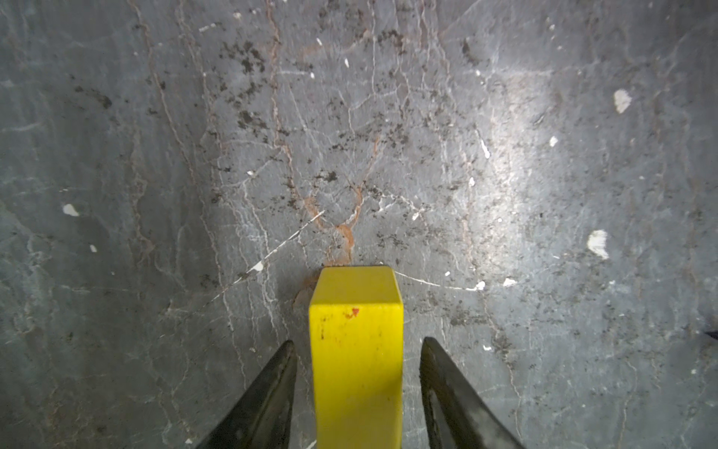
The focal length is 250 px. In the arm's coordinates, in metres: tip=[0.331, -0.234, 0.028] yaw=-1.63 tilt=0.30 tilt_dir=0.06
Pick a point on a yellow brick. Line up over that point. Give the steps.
Yellow brick: at (357, 307)
Where the gripper would land: (358, 356)
Gap right in the image ≈ 0.000 m
Gap up in the image ≈ 0.027 m
Image right, in the arm's axes = (cos(yaw), sin(yaw)) = (cos(-1.63), sin(-1.63)) = (-0.059, -0.998)
Image up, in the arm's axes = (-sin(yaw), cos(yaw)) = (0.998, -0.059)
Move = gap right * image right + gap up * image up = 0.000 * (-0.059, -0.998) + 0.027 * (0.998, -0.059) = (0.027, -0.002) m
Goal = tip + move = (0.331, -0.234) + (0.027, -0.002) = (0.358, -0.236) m
Distance to move = sqrt(0.027^2 + (-0.002)^2) = 0.027 m
Lined up already (within 0.02 m)? 0.027 >= 0.02, so no
